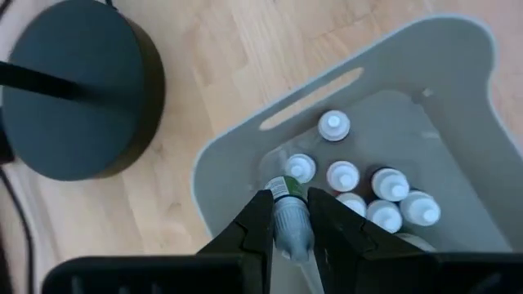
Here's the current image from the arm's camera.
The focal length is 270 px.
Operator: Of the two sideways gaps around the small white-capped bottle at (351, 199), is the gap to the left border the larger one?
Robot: yes
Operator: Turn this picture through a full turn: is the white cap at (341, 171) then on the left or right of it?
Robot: right
